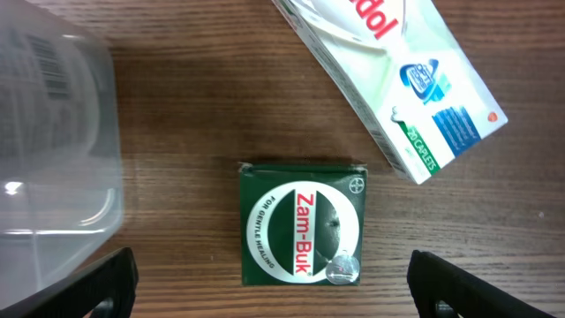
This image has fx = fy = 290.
Input: How much do the fingers need to go left or right to get in line with the white Panadol box seen at (x=381, y=42)?
A) right: 4 centimetres
B) left: 4 centimetres
Output: A
Input: Figure out the distance from the fingertips to the dark green box seen at (x=303, y=200).
A) 8 centimetres
B) 16 centimetres
C) 4 centimetres
D) 30 centimetres
Output: C
Input: Going 12 centimetres along the direction the fingers point: short of the white Panadol box seen at (x=381, y=42) still?
A) Yes
B) No
Output: B
